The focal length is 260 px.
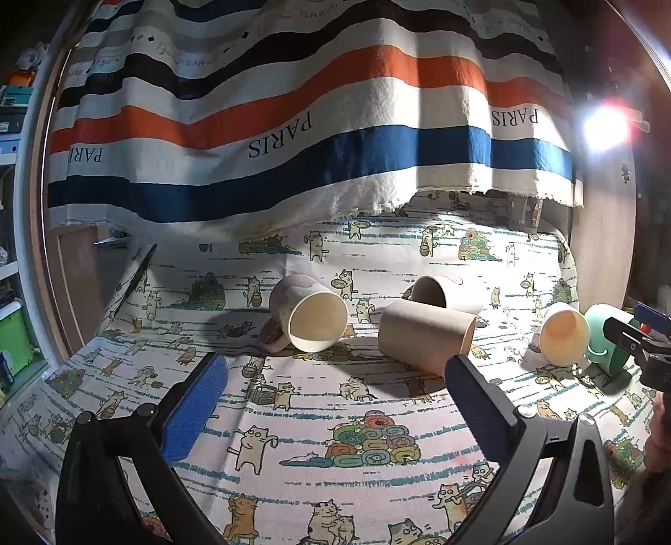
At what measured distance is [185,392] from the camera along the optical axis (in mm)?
74

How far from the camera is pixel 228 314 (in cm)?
41.2

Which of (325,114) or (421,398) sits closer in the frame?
(421,398)

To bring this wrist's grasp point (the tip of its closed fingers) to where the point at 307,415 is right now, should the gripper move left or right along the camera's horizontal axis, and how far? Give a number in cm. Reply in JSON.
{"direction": "left", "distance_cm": 2.4}

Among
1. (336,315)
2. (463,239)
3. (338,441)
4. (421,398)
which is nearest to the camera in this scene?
(338,441)

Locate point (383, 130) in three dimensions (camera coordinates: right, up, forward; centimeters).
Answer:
(6.3, 19.3, 28.9)

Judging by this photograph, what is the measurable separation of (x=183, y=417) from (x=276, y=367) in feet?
0.74

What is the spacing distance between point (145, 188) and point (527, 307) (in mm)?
743

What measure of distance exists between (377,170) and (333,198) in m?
0.07

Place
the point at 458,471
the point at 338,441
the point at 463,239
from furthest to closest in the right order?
1. the point at 463,239
2. the point at 338,441
3. the point at 458,471

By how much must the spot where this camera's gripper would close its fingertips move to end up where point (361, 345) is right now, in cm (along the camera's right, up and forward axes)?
(3.6, -5.3, 20.4)

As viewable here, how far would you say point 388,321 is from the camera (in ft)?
0.94

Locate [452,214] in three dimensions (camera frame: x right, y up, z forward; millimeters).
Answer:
(262, 147, 518)

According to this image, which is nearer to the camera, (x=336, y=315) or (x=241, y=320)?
(x=336, y=315)

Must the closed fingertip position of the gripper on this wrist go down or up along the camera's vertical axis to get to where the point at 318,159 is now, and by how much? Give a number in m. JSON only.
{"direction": "up", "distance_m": 0.189}

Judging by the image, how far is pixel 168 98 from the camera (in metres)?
0.31

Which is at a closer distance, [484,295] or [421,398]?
[421,398]

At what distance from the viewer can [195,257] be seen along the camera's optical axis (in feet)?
1.35

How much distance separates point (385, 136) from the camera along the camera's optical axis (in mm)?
291

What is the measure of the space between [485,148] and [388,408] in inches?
16.48

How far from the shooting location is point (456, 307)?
0.35 m

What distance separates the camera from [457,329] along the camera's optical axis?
0.774 feet

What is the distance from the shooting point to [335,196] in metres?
0.32

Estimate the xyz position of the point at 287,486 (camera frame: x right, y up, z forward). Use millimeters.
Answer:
(-34, -148, 138)

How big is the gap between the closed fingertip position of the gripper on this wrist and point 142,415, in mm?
96

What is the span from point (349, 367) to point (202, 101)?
50.2 centimetres

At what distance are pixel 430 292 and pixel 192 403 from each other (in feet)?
1.25
